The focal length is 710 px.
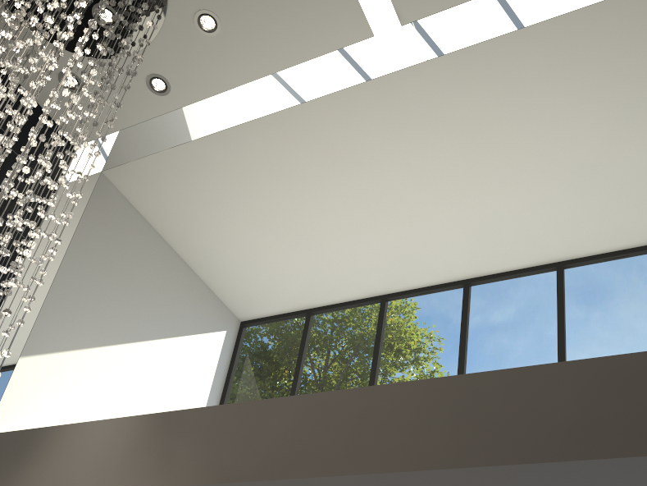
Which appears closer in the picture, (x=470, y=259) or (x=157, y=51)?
(x=157, y=51)

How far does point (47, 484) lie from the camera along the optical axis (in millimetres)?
4201

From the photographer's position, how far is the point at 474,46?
5.13 m

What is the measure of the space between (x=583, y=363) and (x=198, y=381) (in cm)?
475

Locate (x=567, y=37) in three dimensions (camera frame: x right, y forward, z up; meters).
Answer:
(1.59, 4.98, 1.31)

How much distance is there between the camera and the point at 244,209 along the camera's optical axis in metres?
6.65

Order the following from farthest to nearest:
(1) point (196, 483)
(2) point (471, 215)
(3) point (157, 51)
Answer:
1. (2) point (471, 215)
2. (3) point (157, 51)
3. (1) point (196, 483)

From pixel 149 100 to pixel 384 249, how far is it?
2.40 metres

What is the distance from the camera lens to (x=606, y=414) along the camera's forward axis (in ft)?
9.44

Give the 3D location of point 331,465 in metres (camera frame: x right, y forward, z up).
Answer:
(0.04, 3.33, -1.07)

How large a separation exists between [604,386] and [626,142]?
302 cm

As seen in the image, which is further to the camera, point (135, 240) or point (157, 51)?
point (135, 240)

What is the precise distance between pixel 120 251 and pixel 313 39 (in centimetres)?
260

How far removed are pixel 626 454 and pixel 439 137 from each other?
3424mm

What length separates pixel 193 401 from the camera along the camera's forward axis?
22.7 ft

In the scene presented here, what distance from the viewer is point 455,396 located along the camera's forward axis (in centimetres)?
328

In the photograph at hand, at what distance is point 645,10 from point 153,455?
4060 millimetres

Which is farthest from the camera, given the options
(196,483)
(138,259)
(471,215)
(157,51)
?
(138,259)

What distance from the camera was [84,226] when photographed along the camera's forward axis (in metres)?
6.22

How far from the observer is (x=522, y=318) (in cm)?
628

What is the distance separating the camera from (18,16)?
4.08 m

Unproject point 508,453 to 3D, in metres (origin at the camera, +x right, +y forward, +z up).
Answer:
(0.81, 2.95, -0.90)

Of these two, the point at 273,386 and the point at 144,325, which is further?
the point at 273,386
